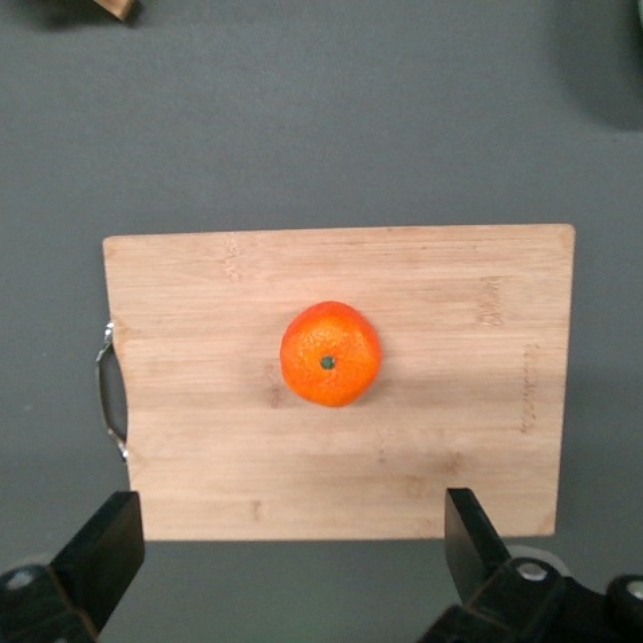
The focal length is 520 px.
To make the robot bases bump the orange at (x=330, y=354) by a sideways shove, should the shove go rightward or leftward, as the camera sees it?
Rightward
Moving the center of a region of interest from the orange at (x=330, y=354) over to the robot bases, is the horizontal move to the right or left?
Left
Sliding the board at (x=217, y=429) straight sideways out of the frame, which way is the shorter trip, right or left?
Left
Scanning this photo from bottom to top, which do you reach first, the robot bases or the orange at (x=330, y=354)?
The robot bases
